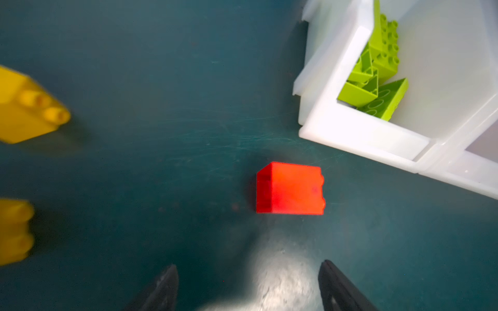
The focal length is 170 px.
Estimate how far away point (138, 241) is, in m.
0.12
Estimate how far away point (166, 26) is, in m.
0.15
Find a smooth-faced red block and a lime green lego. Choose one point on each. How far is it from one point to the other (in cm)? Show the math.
Smooth-faced red block: pixel (289, 185), depth ≈ 11.6 cm
Lime green lego: pixel (357, 95), depth ≈ 16.5 cm
Gap in the image plane ≈ 10.7 cm
Depth gap = 16.5 − 11.6 = 4.9 cm
Distance = √(gap in the image plane² + depth gap²) = √(10.7² + 4.9²) = 11.8 cm
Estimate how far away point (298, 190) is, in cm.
11.7
